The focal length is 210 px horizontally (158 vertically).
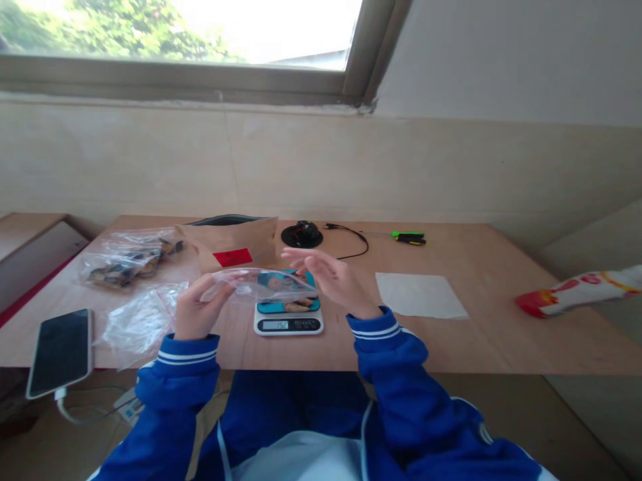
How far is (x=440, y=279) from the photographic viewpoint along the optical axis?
0.585 m

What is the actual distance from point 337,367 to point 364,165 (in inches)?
23.03

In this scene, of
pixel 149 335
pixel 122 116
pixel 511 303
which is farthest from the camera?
pixel 511 303

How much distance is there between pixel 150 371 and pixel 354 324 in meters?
0.251

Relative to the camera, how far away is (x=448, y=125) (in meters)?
0.537

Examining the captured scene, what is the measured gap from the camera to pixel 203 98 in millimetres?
393

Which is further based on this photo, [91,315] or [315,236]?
[315,236]

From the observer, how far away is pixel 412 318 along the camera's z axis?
48.8 cm

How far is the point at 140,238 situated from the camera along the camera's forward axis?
46.7 cm

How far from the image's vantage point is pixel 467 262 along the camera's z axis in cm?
64.7

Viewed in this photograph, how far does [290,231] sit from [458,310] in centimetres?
46.7

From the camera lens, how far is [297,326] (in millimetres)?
409

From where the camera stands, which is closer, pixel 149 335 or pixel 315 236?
pixel 149 335

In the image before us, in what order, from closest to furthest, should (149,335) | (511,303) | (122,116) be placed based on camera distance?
(149,335), (122,116), (511,303)

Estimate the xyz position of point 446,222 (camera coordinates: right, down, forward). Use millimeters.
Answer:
(394, -78, 774)

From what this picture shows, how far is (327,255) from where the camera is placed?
0.942ft

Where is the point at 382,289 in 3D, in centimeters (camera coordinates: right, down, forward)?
(13.9, 15.5, 53.3)

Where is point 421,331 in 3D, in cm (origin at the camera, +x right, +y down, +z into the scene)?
(19.4, 24.3, 46.4)

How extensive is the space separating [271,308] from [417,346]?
0.798 ft

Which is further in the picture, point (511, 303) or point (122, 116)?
point (511, 303)

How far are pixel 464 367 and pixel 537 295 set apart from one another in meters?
0.263

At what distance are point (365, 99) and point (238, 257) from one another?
49.3 cm

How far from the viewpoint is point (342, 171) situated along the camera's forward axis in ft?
1.875
